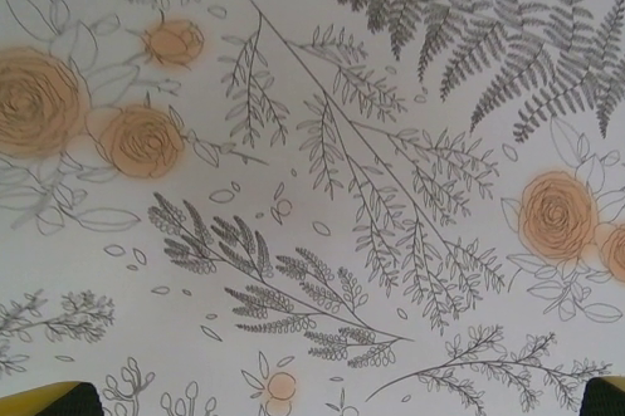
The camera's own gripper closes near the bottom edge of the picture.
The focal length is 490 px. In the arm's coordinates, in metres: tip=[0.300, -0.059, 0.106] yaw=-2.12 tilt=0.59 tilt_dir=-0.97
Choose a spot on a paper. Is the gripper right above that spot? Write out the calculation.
Paper: pixel (336, 190)
Going straight down, the gripper lands at: (273, 333)
Offset right in the image ≈ 0.025 m
Offset up in the image ≈ 0.055 m
Image right, in the arm's axes = (cos(yaw), sin(yaw)) = (cos(-2.12), sin(-2.12)) = (-0.522, -0.853)
Image up, in the arm's axes = (-sin(yaw), cos(yaw)) = (0.853, -0.522)
Move = offset right · image right + offset up · image up = 0.025 · (-0.522, -0.853) + 0.055 · (0.853, -0.522) = (0.034, -0.050) m
New position = tip + move = (0.300, -0.059) + (0.034, -0.050) = (0.334, -0.109) m
Distance to move = √(0.034² + (-0.050)²) = 0.060 m
Lined up (within 0.02 m)? 0.060 ≥ 0.02, so no
